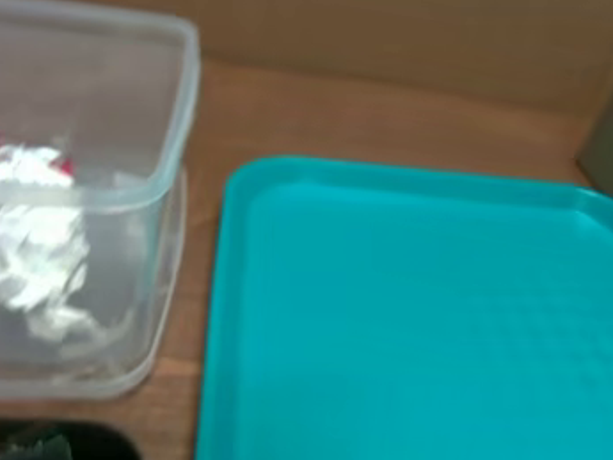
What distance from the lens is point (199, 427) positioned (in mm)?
233

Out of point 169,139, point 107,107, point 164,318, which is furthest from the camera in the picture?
point 107,107

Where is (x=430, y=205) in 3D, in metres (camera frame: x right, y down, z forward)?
(0.091, -0.018, 0.415)

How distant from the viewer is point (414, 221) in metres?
0.396

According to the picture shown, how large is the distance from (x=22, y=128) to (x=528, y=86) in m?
0.470

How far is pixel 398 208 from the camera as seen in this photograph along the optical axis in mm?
405

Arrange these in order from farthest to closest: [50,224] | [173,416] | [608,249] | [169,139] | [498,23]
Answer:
[498,23], [608,249], [173,416], [169,139], [50,224]

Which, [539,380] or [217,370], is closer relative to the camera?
[217,370]

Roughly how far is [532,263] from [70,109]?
31.0 cm

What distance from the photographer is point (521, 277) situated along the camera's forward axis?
358 mm

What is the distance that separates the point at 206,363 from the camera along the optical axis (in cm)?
25.6

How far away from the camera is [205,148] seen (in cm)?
43.9

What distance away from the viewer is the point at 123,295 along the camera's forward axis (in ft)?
0.773

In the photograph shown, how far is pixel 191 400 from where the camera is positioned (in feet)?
0.853

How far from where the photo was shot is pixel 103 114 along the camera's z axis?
1.217 ft

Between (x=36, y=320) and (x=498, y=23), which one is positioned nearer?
(x=36, y=320)

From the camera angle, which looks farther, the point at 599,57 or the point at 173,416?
the point at 599,57

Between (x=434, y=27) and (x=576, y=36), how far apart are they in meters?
0.144

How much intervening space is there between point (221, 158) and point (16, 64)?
0.140m

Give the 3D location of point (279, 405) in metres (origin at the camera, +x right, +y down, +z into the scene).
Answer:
(-0.012, 0.080, 0.259)

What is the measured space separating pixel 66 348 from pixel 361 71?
428 millimetres

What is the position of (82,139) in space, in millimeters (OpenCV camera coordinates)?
(-143, -58, 384)

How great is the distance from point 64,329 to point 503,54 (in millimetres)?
495
